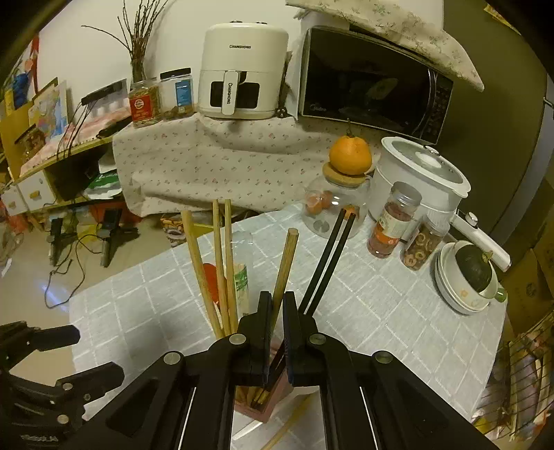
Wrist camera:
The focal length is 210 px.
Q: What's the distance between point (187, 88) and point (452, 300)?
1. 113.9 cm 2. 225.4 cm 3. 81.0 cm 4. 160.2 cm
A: 3
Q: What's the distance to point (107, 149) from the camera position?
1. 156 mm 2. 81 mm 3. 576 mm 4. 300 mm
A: 3
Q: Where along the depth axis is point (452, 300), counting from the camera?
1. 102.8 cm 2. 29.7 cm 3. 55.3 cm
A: 2
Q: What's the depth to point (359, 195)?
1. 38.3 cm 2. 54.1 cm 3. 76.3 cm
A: 1
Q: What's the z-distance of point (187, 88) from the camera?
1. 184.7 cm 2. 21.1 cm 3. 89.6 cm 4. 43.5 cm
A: 4
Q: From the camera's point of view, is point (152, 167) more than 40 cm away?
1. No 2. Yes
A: 2
